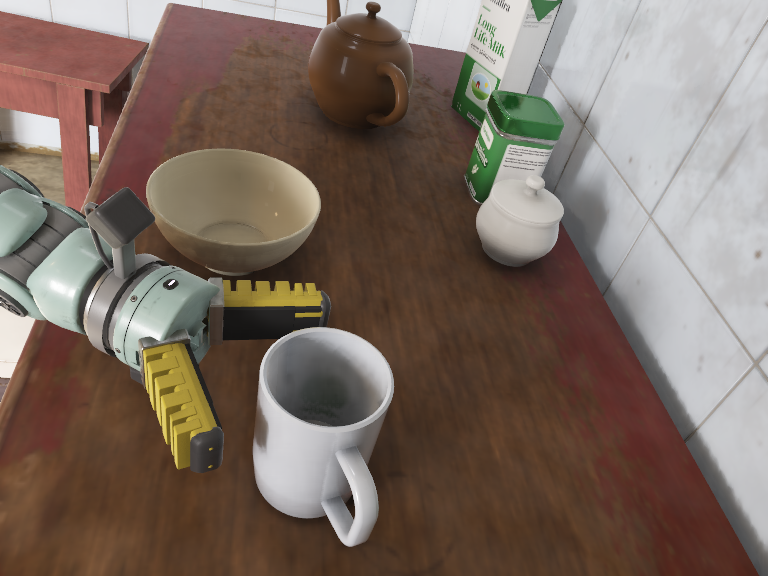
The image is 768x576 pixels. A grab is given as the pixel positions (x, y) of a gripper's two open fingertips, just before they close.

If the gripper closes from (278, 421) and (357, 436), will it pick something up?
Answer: No

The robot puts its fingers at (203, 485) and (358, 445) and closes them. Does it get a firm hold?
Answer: No

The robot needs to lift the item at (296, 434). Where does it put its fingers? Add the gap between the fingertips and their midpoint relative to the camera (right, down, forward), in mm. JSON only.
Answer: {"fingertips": [[242, 416], [391, 440]], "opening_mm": 90, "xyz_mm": [-39, 84, 365]}

